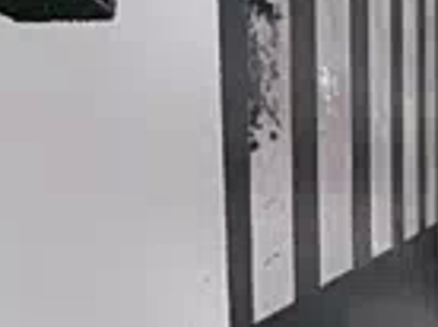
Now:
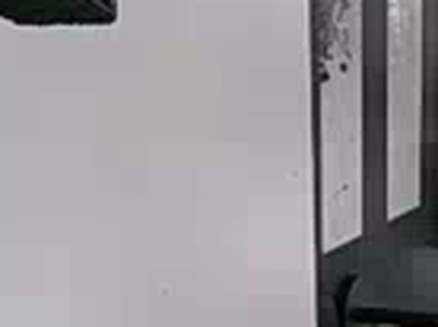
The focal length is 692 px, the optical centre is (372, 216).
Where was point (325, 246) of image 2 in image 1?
[256, 314]
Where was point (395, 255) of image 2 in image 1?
[330, 319]
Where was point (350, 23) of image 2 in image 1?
[279, 92]
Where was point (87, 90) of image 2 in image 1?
out of view
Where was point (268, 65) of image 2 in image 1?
[177, 172]
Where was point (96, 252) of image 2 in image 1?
out of view
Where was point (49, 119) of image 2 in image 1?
out of view
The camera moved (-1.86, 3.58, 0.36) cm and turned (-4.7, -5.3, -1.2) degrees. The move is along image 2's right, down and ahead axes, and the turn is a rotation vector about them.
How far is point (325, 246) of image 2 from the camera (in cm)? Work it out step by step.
Same point in image 1: (256, 314)
Lens distortion: small
Without the rotation = (256, 314) rotated by (4.7, 5.3, 1.2) degrees = (320, 254)
Shift in y = 254 − 246 = 8 px, too small to triangulate
Estimated depth ≈ 253.3 cm
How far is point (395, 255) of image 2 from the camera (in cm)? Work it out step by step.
Same point in image 1: (330, 319)
Lens distortion: small
Without the rotation = (330, 319) rotated by (4.7, 5.3, 1.2) degrees = (393, 261)
Shift in y = 261 − 255 = 6 px, too small to triangulate
Estimated depth ≈ 337.0 cm
